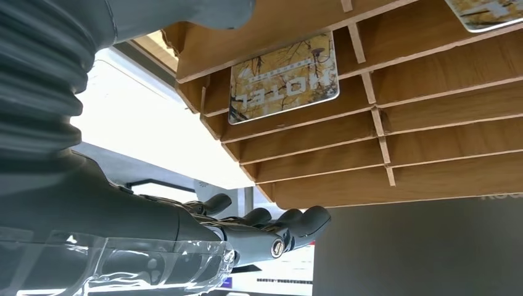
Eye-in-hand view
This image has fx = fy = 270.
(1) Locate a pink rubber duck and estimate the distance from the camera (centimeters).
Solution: Not in view
